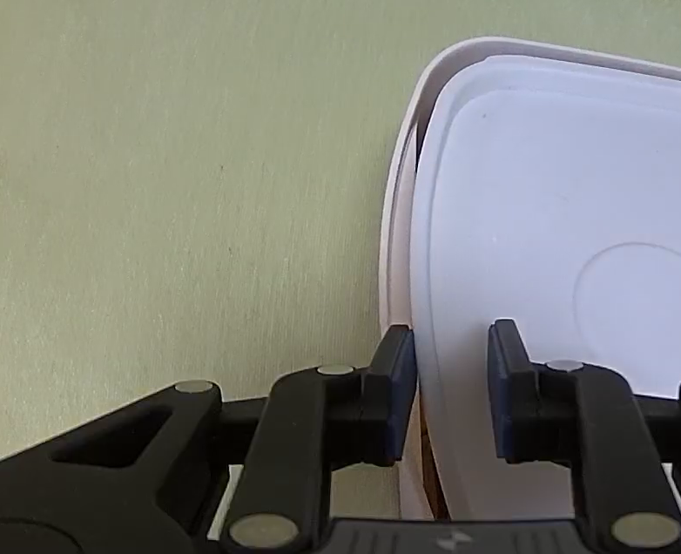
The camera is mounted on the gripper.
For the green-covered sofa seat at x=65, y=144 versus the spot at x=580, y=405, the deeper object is the green-covered sofa seat at x=65, y=144.
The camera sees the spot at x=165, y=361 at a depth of 317 mm.
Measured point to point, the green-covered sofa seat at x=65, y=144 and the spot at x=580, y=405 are 361 mm apart.
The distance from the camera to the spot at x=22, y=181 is 356 mm.
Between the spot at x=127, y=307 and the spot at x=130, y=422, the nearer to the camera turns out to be the spot at x=130, y=422.
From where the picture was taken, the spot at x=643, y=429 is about 80 mm away.
